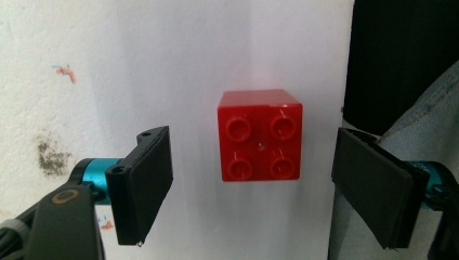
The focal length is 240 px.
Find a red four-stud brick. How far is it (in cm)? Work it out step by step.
Location: (260, 134)
Endpoints: (219, 136), (301, 134)
Apparent span = √((301 - 219)² + (136 - 134)²) = 82 px
True span ≈ 3.3 cm
Depth = focal length × true span / apparent span = 240 × 3.3 / 82 = 9.7 cm
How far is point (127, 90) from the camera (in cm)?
12.9
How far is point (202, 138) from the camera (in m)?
0.134
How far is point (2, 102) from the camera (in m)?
0.135
